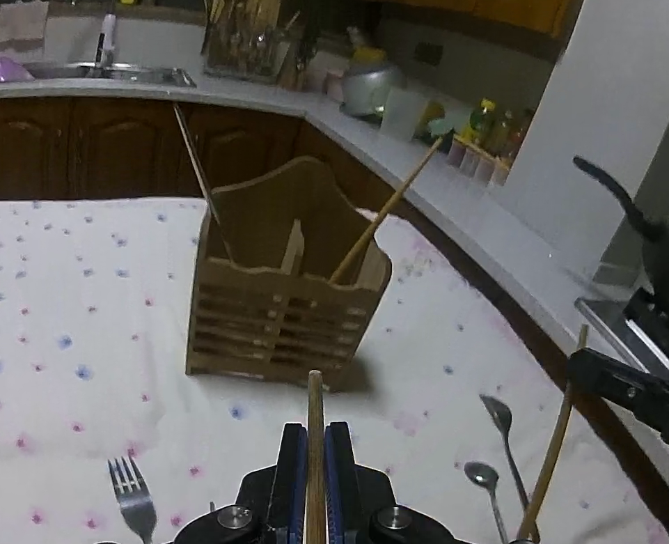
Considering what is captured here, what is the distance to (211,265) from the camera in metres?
0.295

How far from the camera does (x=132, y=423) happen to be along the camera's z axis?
0.281 m

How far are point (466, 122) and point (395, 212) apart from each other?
75.2 cm

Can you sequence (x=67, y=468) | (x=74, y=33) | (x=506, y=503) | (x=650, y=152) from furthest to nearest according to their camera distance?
(x=74, y=33) > (x=650, y=152) > (x=506, y=503) > (x=67, y=468)

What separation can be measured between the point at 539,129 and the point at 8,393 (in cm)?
111.0

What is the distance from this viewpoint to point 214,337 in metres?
0.331

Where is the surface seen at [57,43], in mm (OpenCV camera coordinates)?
(-1027, -923, 1227)

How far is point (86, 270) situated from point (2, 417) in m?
0.206

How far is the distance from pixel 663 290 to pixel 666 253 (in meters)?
0.074

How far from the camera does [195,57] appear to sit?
1.512 meters

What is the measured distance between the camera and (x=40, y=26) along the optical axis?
3.762ft

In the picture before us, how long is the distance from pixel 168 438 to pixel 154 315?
0.144 m

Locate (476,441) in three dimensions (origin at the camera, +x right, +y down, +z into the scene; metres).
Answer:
(0.142, 0.162, 0.383)

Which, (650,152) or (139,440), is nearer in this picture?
(139,440)

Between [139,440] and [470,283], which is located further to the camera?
[470,283]

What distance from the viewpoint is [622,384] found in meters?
0.164

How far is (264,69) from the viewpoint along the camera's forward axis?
155.4 cm

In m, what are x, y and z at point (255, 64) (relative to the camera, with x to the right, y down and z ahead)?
(-0.293, -0.813, 1.514)

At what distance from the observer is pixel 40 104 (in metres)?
0.932

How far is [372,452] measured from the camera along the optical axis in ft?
1.099

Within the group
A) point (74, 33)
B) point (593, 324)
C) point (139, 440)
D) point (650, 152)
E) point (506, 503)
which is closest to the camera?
point (139, 440)

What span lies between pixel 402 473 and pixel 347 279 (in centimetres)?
17.3

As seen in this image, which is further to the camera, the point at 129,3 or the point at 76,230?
the point at 129,3
